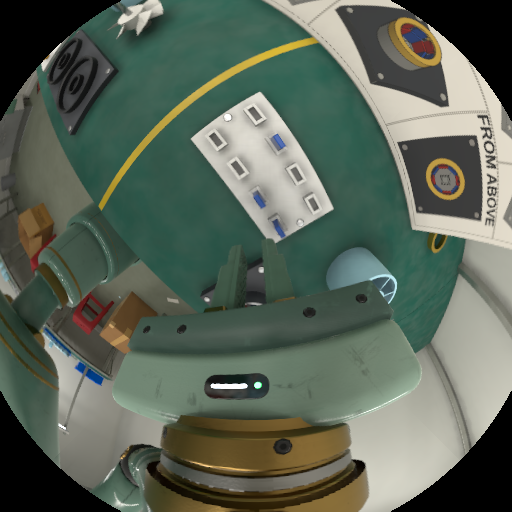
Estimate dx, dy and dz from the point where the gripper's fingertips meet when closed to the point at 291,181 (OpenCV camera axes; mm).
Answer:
(38, -72, 12)

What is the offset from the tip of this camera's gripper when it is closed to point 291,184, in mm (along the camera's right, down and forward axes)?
(38, -70, 14)

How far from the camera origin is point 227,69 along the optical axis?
10.3 cm

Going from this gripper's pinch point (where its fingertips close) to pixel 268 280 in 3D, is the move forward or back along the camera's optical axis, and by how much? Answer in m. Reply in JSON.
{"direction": "back", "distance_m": 0.054}

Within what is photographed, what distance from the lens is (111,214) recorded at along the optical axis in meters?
0.18

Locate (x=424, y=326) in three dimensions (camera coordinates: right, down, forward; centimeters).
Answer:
(59.8, 25.0, 37.3)

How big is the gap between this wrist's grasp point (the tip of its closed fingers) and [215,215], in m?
0.07

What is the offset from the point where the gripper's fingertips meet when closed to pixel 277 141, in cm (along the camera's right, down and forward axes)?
(1.9, -9.0, -3.2)

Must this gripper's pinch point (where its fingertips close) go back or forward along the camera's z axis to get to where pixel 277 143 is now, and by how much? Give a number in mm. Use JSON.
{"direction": "back", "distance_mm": 30}

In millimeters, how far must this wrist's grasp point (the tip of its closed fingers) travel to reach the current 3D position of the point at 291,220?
64

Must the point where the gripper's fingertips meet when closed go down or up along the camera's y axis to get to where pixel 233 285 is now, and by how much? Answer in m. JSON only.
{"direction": "down", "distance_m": 0.021}

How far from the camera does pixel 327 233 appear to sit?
0.666 feet

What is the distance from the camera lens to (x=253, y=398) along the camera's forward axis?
0.113ft

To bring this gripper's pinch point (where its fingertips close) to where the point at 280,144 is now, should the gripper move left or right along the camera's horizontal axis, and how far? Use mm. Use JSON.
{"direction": "right", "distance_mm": 22}

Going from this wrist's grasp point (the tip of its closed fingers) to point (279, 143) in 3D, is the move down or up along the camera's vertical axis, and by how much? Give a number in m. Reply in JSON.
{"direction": "up", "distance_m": 0.089}

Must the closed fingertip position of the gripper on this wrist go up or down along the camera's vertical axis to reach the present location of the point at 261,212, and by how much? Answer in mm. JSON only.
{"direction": "up", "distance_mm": 43}

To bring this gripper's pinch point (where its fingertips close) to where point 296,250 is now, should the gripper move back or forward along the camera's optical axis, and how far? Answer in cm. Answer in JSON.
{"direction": "forward", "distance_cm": 6.3}

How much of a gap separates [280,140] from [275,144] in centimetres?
1.4
